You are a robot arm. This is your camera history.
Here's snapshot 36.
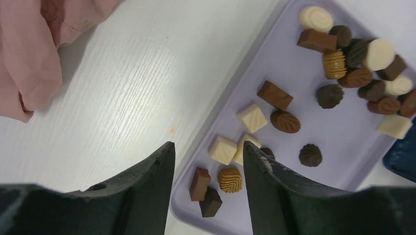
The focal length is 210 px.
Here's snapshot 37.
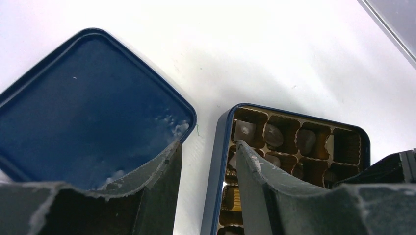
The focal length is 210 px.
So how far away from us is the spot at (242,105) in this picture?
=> 0.237 m, roughly.
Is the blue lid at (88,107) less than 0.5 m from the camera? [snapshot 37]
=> yes
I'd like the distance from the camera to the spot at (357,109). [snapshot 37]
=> The camera is 0.332 m from the spot at (357,109).
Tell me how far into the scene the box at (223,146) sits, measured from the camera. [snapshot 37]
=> 0.229 m, roughly.
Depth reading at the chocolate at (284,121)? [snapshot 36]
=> The depth is 0.243 m.
